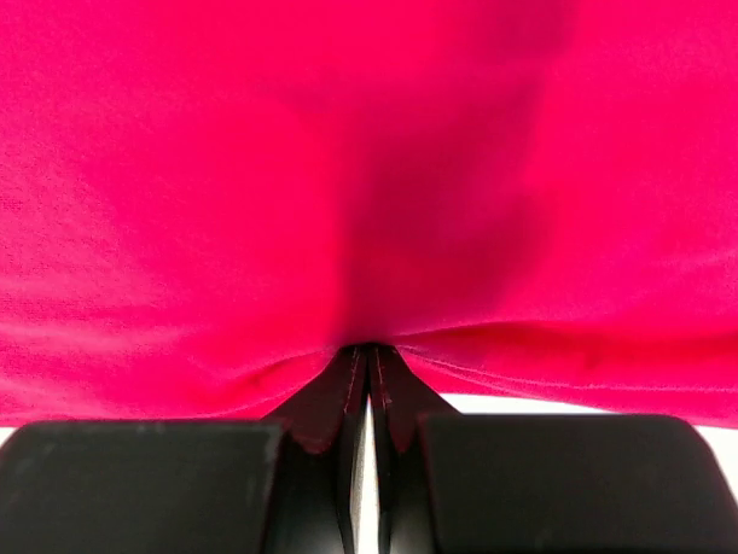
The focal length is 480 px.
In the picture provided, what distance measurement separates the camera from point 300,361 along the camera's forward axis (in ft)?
0.459

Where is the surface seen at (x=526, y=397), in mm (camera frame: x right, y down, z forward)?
(54, 42, 164)

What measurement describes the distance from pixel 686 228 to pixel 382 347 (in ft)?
0.254

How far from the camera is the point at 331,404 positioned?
0.089 m

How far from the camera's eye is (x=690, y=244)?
108 millimetres

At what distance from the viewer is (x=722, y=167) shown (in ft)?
0.315

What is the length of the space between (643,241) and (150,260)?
0.114 metres

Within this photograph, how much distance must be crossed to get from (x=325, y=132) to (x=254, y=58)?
18 millimetres

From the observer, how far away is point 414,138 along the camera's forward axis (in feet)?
0.304

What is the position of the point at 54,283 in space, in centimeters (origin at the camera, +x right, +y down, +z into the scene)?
(-7.8, 0.1, 11.7)

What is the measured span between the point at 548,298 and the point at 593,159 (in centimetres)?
3.5

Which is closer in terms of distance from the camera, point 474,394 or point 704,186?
point 704,186

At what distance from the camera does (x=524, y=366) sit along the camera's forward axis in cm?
13.6

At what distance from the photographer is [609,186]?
0.328 feet

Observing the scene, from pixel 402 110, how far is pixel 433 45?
13 millimetres

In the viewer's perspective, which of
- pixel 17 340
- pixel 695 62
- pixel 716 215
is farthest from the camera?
pixel 17 340

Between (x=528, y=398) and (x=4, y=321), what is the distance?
0.164 metres

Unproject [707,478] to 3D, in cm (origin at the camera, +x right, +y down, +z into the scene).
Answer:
(2.2, 1.3, 3.1)

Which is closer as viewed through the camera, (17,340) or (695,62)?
(695,62)

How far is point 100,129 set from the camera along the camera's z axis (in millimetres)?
93

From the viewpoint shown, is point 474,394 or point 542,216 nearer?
point 542,216

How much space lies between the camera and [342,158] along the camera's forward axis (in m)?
0.097

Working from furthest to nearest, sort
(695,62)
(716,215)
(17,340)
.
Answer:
1. (17,340)
2. (716,215)
3. (695,62)
